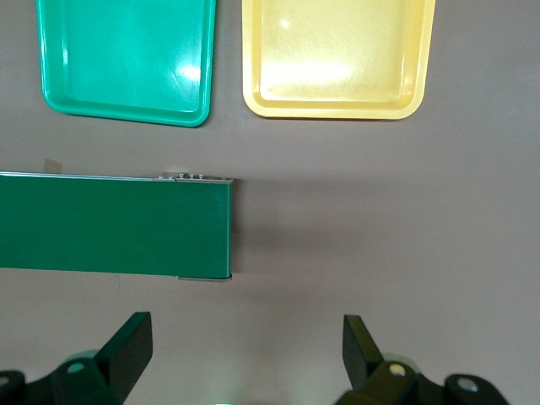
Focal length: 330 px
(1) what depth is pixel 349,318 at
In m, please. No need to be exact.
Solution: 0.14 m
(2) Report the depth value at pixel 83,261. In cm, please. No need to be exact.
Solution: 50 cm
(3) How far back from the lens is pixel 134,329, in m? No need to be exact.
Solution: 0.13 m
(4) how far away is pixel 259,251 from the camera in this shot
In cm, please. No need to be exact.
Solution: 57 cm
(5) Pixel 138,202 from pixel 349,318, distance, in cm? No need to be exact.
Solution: 41 cm
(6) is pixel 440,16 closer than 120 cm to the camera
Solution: Yep
